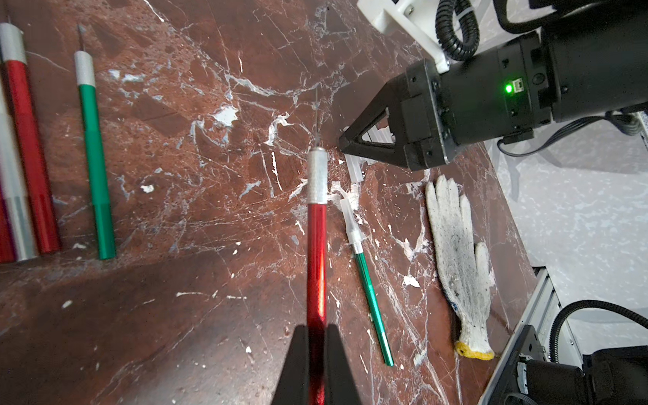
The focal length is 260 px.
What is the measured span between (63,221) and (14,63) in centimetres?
7.9

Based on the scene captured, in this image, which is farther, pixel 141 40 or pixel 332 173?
pixel 332 173

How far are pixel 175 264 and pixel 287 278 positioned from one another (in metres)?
0.078

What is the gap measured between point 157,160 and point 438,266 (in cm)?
31.0

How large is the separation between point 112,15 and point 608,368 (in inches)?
22.09

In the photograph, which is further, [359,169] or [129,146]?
[359,169]

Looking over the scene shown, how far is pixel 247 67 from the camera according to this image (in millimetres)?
221

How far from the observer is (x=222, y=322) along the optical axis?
0.528 ft

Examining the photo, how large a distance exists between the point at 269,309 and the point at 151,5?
226mm

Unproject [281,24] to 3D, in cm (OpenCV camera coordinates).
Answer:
(-4.5, -17.6, 26.2)

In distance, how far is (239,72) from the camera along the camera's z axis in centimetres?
21.4

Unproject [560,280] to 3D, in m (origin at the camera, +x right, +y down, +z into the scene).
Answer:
(0.516, 0.158, 0.582)

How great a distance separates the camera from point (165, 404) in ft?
0.442

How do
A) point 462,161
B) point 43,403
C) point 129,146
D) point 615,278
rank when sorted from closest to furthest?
point 43,403, point 129,146, point 462,161, point 615,278

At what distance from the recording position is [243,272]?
176 mm

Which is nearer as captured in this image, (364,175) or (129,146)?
(129,146)

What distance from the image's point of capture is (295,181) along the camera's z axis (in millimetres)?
223

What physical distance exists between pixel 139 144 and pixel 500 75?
8.97 inches

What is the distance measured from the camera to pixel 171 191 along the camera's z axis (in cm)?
16.0

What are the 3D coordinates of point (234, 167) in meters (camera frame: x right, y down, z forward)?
(-0.068, -0.025, 0.190)

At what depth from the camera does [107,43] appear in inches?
6.15

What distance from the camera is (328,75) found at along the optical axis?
0.945ft

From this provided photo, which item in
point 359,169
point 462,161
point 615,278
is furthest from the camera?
point 615,278
